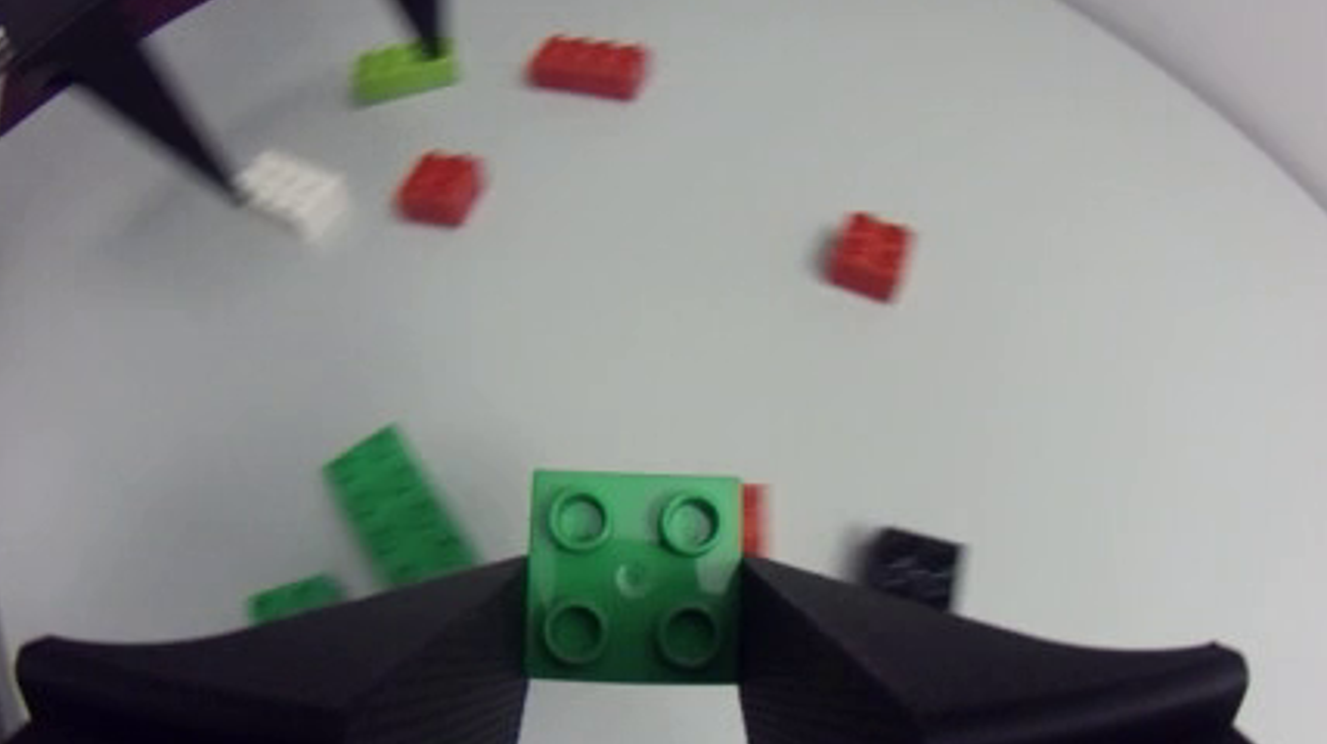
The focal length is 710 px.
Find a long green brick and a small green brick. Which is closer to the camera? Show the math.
Long green brick: at (398, 503), depth ≈ 22.6 cm
Small green brick: at (634, 556), depth ≈ 10.6 cm
Comparison: 10.6 < 22.6
Closer: small green brick
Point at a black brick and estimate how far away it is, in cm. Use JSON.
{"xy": [909, 565], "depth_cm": 21.5}
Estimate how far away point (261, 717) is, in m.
0.037
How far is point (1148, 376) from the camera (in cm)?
28.0
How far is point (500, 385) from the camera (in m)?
0.275
